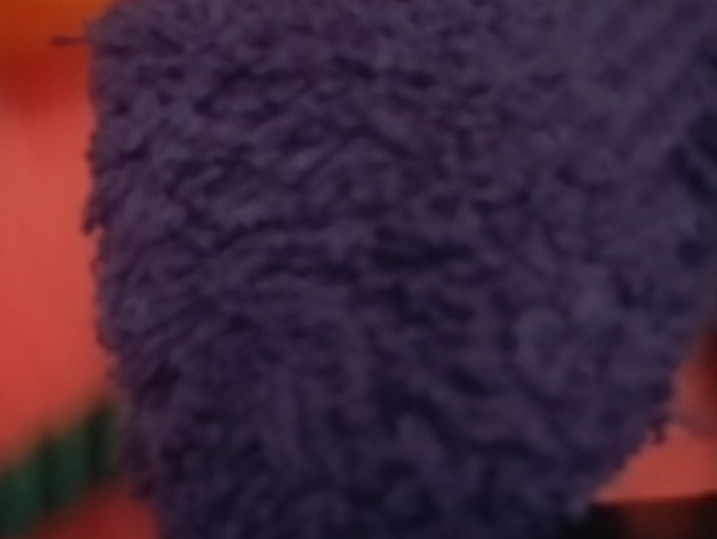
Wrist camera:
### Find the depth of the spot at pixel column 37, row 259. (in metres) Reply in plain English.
That's 0.100 meters.

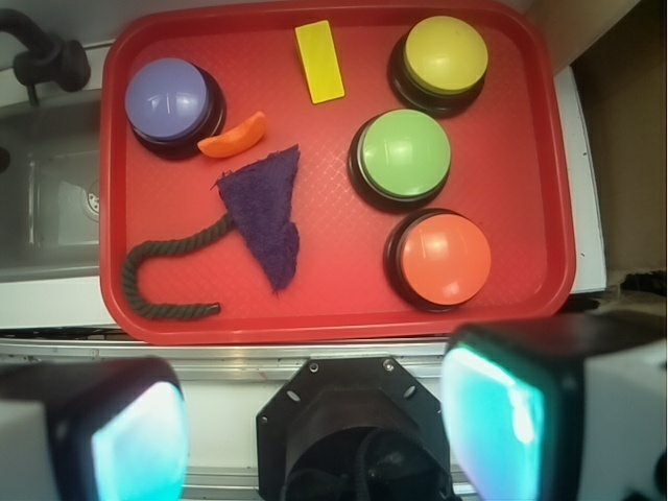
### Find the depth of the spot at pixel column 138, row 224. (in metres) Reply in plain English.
That's 0.296 meters.

